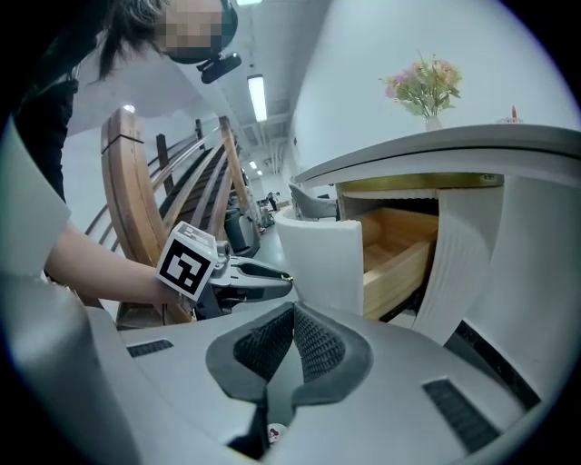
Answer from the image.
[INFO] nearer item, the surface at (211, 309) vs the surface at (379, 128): the surface at (211, 309)
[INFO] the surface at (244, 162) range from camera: 392.3 centimetres
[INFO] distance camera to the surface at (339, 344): 6.1 centimetres
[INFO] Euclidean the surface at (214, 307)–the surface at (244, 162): 464.8 centimetres
